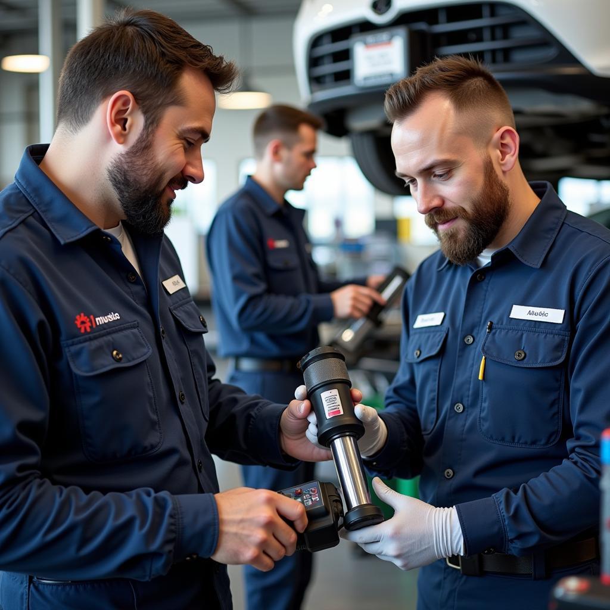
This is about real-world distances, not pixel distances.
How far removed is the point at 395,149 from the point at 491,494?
74 centimetres

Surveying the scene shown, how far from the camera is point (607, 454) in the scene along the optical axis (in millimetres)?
743

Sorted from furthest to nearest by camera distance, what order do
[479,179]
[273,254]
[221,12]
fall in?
[221,12]
[273,254]
[479,179]

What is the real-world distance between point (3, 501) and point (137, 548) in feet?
0.71

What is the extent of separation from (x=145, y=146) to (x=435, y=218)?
2.05ft

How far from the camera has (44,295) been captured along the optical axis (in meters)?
1.19

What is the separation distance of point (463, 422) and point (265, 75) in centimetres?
1094

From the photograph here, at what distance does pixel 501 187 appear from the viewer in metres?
1.52

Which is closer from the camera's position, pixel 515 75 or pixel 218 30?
pixel 515 75

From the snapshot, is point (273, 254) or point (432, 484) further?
point (273, 254)

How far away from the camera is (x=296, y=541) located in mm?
1309

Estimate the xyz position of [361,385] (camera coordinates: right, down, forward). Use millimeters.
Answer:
(584, 838, 7547)

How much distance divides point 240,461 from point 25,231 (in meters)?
0.80

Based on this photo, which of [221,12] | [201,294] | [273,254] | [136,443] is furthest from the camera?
[221,12]

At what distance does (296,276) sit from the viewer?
3197 mm

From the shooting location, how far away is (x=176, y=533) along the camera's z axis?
118 centimetres

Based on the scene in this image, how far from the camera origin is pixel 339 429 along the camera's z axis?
138cm

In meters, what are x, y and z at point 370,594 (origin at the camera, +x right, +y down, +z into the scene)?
(0.28, 1.24, 3.11)

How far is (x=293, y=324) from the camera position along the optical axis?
298 centimetres

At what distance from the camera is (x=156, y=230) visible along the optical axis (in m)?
1.43

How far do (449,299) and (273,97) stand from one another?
10620 millimetres

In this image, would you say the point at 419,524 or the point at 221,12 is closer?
the point at 419,524

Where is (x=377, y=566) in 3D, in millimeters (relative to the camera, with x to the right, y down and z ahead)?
(344, 1231, 3428)
